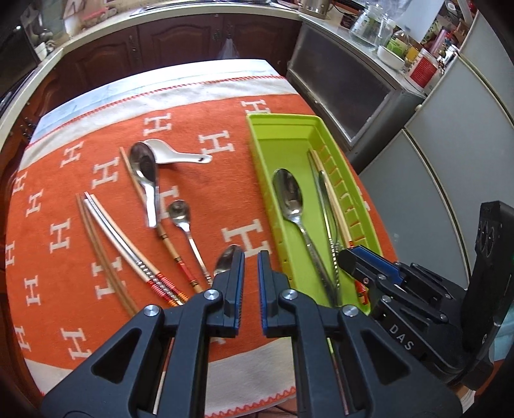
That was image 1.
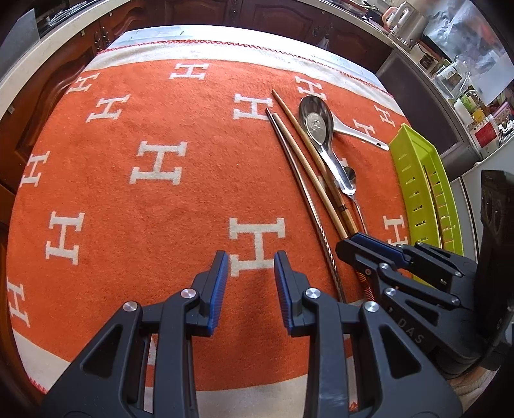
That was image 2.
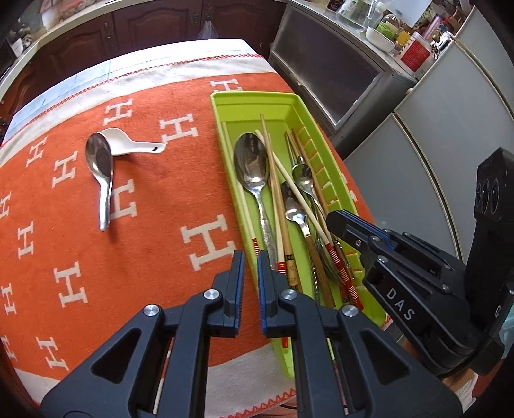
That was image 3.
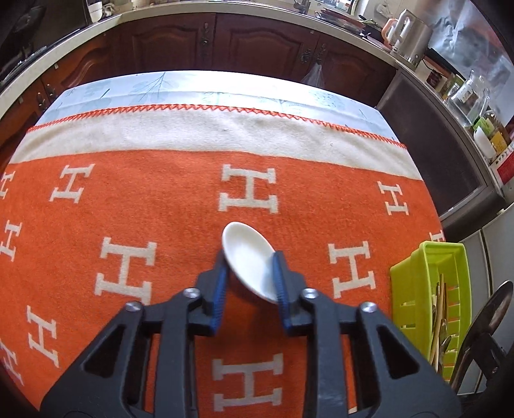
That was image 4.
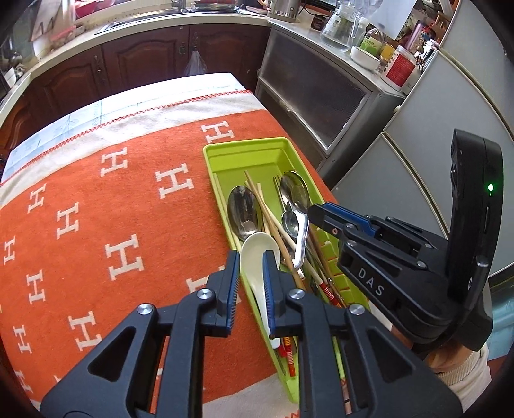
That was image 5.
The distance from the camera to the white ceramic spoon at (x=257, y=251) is 19.1cm.
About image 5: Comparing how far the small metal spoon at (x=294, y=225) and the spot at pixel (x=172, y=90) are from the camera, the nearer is the small metal spoon at (x=294, y=225).
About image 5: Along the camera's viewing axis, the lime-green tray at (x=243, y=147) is 25.0cm out.
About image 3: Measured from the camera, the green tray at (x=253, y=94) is 22.1cm away.
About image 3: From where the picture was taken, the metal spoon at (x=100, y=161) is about 17.7cm away.
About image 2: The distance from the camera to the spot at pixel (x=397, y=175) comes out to 23.3cm.
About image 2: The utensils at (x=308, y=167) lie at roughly 18.6cm from the camera.
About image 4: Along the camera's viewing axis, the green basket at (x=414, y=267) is 11.3cm out.
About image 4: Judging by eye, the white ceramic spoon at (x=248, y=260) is 11.1cm from the camera.
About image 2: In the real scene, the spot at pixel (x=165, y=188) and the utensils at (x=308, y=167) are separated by 13.3cm, point to point.
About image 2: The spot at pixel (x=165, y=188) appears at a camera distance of 15.2cm.
